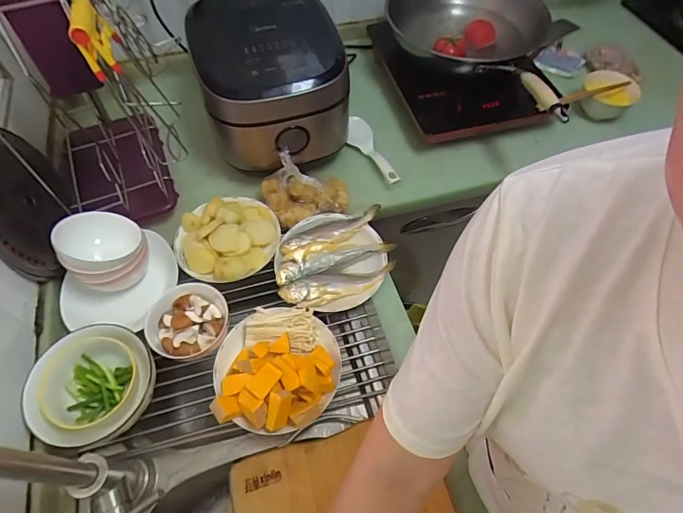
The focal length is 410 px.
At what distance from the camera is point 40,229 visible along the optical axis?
637mm

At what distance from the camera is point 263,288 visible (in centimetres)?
69.0

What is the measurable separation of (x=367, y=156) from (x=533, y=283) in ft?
2.153

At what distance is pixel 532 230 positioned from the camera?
22.9cm

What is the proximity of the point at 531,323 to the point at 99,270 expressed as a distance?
1.883ft

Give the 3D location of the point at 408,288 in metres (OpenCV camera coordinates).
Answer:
(0.200, 0.096, 1.228)

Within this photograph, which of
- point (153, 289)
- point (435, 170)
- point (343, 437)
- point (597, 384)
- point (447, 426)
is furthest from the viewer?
point (435, 170)

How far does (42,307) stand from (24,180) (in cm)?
20.2

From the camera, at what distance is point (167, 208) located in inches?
28.98

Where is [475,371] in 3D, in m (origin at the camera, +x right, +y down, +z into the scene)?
(0.089, 0.077, 0.276)

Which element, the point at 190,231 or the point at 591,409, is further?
the point at 190,231

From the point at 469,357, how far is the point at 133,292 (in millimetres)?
591

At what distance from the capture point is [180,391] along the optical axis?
60.3 centimetres

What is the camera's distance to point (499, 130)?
34.38 inches

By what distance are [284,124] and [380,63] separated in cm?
45.4

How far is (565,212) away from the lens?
0.221 meters

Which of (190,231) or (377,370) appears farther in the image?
(190,231)

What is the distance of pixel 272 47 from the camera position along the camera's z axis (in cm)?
69.1

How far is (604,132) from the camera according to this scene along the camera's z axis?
3.089 feet

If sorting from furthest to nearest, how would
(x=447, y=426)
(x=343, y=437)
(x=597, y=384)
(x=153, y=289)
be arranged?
1. (x=153, y=289)
2. (x=343, y=437)
3. (x=447, y=426)
4. (x=597, y=384)

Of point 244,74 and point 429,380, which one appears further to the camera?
point 244,74

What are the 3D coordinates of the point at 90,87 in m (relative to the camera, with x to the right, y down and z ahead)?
(-0.337, -0.226, 0.551)

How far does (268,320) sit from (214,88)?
0.371 metres
